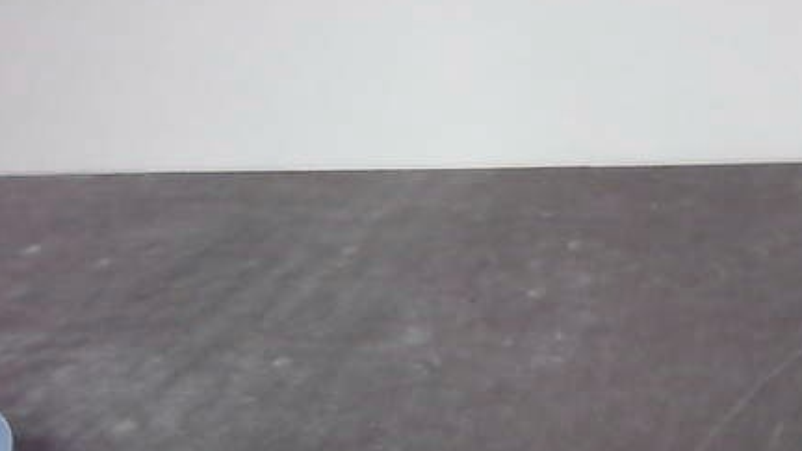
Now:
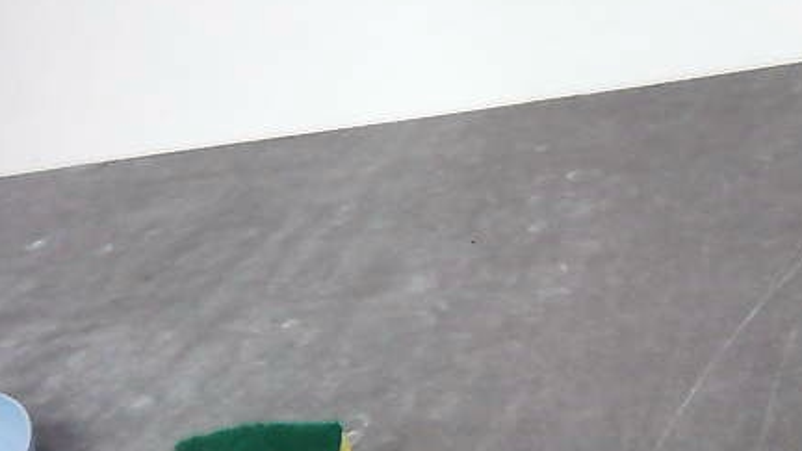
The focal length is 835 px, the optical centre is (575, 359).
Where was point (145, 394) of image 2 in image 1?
[129, 418]
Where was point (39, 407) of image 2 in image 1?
[20, 419]
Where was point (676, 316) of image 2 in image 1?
[666, 398]
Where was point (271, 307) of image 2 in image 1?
[265, 342]
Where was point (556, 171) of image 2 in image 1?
[558, 239]
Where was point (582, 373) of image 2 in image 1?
[569, 446]
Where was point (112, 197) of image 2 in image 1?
[113, 212]
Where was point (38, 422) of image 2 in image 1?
[18, 436]
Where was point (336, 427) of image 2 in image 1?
out of view
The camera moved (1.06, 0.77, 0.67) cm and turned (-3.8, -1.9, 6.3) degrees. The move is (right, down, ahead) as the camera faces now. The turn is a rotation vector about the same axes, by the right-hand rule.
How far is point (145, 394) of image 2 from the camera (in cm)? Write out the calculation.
Match in image 1: (129, 418)
Lens distortion: small
Without the rotation = (129, 418) rotated by (3.8, 1.9, -6.3) degrees = (172, 408)
Disparity in x = 172 - 145 = 27 px
Pixels from centre = 172 - 575 = -403 px
Depth = (focal length * move right - pixels from centre * move ahead) / disparity = (835 * 1.06 - (-403) * 0.67) / 27 = (885.1 - (-270.01)) / 27 = 1155.11 / 27 = 42.8 cm
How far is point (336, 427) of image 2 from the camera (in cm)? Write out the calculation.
Match in image 1: out of view, so can't triangulate
Depth ~ 32.4 cm
